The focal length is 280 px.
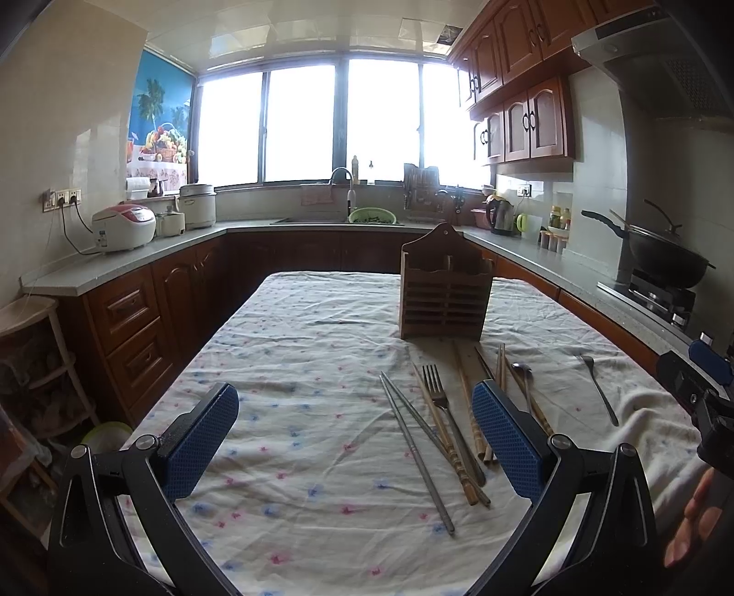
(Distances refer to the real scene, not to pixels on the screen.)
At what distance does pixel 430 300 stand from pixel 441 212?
165.1 centimetres

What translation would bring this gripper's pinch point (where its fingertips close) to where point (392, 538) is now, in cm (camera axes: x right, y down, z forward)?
(2.9, 14.1, 2.2)

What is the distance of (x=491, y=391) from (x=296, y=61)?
2.717 meters

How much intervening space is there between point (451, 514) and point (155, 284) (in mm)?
1218

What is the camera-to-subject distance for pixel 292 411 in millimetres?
289

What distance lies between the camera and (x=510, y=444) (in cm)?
7.2

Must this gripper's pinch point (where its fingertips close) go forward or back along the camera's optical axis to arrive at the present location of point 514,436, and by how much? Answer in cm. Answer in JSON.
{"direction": "back", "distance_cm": 6.0}

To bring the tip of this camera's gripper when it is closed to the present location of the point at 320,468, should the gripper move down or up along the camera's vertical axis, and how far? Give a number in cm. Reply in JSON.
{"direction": "down", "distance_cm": 11.5}

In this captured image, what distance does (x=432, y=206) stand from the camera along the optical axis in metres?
1.859

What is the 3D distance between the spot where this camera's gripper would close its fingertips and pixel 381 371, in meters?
0.250

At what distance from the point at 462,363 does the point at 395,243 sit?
1274 mm

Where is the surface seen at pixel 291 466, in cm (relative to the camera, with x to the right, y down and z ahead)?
(-5.5, 14.9, 21.8)

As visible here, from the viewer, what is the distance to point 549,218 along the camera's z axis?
127.2 cm

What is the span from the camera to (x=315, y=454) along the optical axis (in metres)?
0.235

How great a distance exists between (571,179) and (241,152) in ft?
8.059

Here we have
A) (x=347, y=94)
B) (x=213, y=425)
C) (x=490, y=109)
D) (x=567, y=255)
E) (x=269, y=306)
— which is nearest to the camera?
(x=213, y=425)

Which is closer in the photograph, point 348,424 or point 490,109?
point 348,424

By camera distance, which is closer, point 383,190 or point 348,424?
point 348,424

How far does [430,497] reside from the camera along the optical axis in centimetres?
18.8

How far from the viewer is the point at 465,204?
1.905 m

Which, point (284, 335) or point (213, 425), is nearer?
point (213, 425)

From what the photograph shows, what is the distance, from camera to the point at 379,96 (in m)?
1.908

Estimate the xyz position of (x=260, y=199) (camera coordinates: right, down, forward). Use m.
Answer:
(-0.737, -0.805, 2.064)

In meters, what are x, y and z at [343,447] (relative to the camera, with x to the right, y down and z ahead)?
(-0.009, 0.140, 0.245)

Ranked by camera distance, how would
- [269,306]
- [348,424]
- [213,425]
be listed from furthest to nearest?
[269,306] > [348,424] > [213,425]

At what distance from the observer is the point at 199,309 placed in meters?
1.343

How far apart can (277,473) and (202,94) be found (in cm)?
296.1
